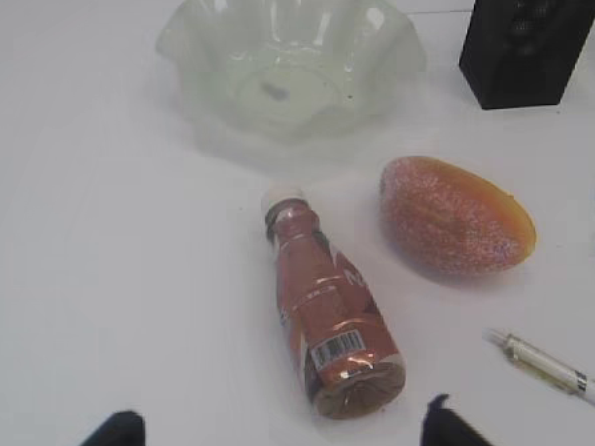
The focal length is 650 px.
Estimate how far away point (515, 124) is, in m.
0.560
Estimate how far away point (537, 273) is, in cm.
45.9
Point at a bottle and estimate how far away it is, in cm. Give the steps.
Position in the image: (350, 366)
Endpoints: (281, 319), (364, 281)
Size in the image = √((364 - 281)² + (319 - 281)²) = 91 px
Real size ≈ 5.3 cm
Distance = focal length × real size / size in the image = 650 × 5.3 / 91 = 37.9 cm
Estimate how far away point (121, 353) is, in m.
0.410
